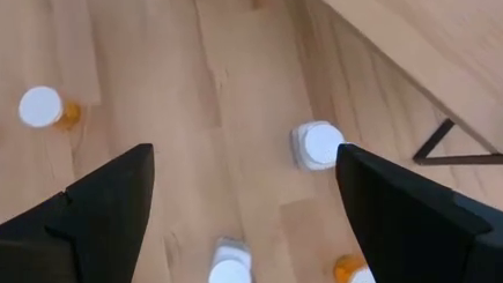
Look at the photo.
Would you say the white cap located at <41, 103> is wider than 0.02 m? Write 1 for yes and 0 for no. Answer: 1
What's the depth to the white cap located at <41, 103>? Tell me briefly. Answer: Maybe 0.396 m.
